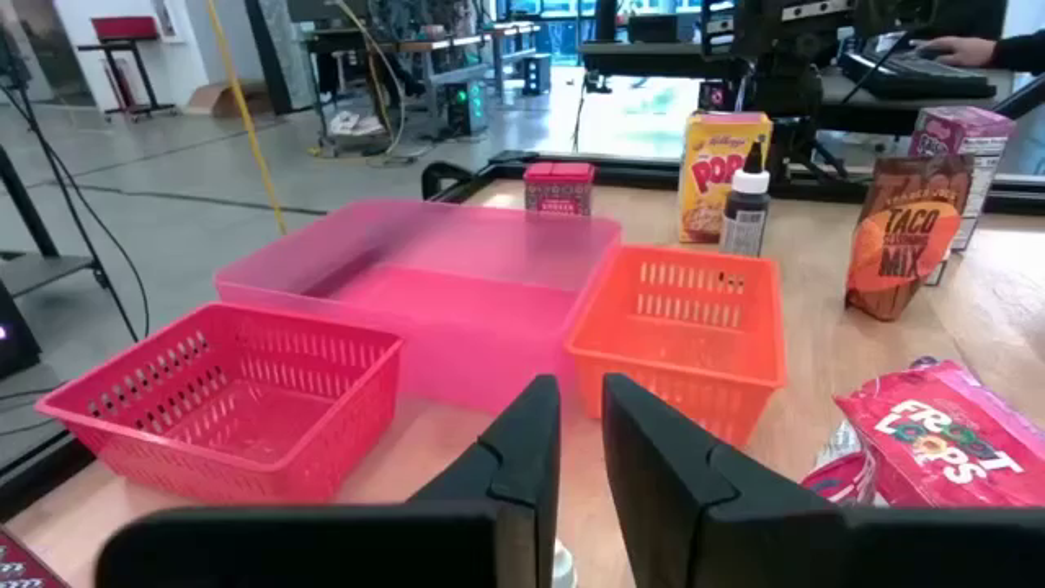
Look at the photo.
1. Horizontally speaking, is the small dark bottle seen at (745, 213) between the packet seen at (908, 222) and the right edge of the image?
no
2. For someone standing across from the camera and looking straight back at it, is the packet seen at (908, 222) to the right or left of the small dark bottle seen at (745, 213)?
left
